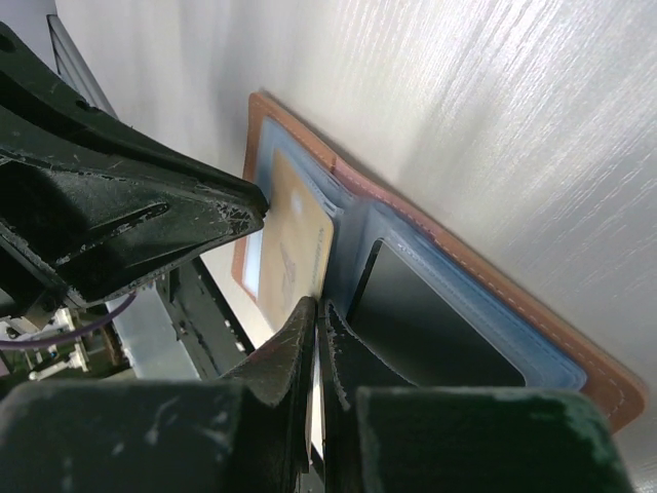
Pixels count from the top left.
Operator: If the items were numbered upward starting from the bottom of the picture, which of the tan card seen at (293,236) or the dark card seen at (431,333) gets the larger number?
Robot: The tan card.
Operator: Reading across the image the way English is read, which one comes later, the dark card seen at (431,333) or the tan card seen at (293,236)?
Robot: The dark card.
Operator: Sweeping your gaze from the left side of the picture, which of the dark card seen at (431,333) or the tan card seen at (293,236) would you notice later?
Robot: The dark card.
